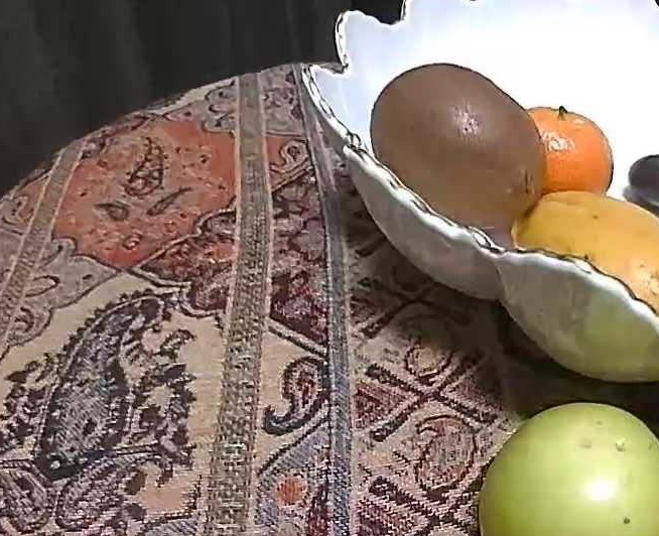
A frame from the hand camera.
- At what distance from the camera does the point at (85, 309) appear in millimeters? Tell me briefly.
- Depth: 226 mm.
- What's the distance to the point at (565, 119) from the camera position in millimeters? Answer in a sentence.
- The camera is 222 mm from the point at (565, 119).
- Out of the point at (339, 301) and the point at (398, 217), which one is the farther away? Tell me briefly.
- The point at (339, 301), by depth.
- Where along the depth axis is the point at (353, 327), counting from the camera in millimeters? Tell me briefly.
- 206 mm, roughly.
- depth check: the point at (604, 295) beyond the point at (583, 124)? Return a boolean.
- false
